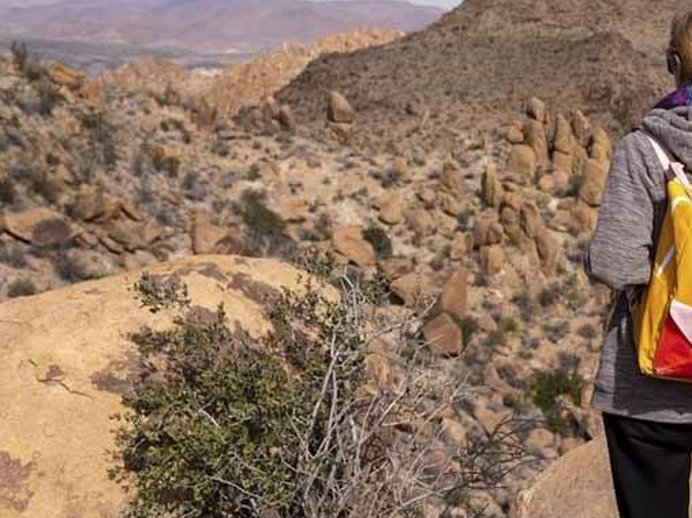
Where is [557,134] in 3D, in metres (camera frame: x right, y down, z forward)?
(4.47, -2.64, 23.42)

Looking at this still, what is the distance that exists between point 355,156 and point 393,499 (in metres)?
19.7

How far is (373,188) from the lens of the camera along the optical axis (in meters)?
22.2

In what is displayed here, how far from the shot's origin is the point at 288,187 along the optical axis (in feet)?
71.7

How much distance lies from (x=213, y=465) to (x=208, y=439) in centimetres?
11

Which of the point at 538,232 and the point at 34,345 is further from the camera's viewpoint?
the point at 538,232

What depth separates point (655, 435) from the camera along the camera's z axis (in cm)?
288

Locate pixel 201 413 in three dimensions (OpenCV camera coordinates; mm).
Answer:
(-571, 612, 4607)

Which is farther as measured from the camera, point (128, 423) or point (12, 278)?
point (12, 278)

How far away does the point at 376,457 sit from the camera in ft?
15.8

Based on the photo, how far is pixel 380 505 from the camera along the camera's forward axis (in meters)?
4.51

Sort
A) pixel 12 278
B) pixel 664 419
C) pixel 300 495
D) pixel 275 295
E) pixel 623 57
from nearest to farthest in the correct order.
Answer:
pixel 664 419 → pixel 300 495 → pixel 275 295 → pixel 12 278 → pixel 623 57

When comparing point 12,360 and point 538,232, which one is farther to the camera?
point 538,232

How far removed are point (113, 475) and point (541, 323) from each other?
1410 cm

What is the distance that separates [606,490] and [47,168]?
1401cm

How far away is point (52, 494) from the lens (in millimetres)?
4531

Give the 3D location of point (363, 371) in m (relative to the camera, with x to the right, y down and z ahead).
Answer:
(0.08, 0.49, 4.96)

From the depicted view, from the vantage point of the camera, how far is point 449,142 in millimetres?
25564

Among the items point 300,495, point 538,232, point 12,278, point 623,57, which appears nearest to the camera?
point 300,495

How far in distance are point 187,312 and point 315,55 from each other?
44198 millimetres

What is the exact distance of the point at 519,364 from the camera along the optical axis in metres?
16.7

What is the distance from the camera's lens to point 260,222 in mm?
19849

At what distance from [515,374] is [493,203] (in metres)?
5.52
